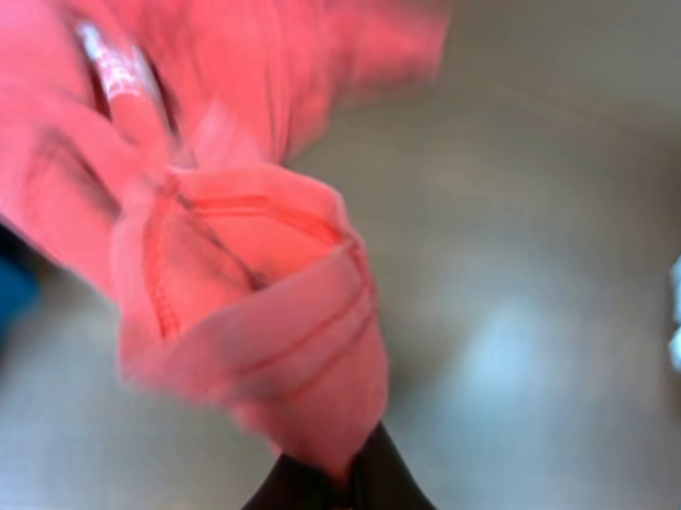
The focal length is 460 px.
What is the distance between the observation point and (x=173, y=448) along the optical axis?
1.295ft

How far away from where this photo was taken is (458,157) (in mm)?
526

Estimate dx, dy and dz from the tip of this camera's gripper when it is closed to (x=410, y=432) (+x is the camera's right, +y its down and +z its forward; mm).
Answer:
(72, 148, 374)

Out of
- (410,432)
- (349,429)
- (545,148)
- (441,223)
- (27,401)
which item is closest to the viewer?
(349,429)

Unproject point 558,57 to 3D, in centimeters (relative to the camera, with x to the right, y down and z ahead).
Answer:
(24.9, -22.7, 52.1)

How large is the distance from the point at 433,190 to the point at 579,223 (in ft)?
0.698

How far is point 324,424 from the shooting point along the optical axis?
0.076 metres

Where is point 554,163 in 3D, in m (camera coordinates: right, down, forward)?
(0.268, -0.115, 0.572)

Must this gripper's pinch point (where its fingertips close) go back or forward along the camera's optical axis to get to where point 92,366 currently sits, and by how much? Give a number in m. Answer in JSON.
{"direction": "forward", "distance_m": 0.286}

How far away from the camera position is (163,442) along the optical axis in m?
0.392

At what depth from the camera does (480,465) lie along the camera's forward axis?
49.2 cm

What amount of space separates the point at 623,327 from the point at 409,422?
323 mm

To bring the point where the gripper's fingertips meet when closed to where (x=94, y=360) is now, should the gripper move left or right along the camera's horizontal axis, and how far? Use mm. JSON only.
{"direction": "left", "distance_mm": 205}

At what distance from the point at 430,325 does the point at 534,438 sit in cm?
18.6

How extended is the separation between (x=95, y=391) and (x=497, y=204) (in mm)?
450

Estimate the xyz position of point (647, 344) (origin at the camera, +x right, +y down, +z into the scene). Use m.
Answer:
(0.403, 0.118, 0.593)

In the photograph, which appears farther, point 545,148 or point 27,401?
point 545,148

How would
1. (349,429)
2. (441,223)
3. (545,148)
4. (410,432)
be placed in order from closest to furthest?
(349,429) < (410,432) < (441,223) < (545,148)

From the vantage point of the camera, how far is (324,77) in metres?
0.468

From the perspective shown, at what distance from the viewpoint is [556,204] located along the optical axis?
567 mm

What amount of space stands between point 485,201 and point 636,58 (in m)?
0.226

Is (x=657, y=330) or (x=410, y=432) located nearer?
(x=410, y=432)

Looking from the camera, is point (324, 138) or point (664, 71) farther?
point (664, 71)

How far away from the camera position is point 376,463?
0.214 ft

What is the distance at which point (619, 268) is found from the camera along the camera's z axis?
591mm

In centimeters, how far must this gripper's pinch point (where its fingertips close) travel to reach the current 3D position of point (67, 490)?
38.0

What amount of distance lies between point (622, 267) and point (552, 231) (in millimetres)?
121
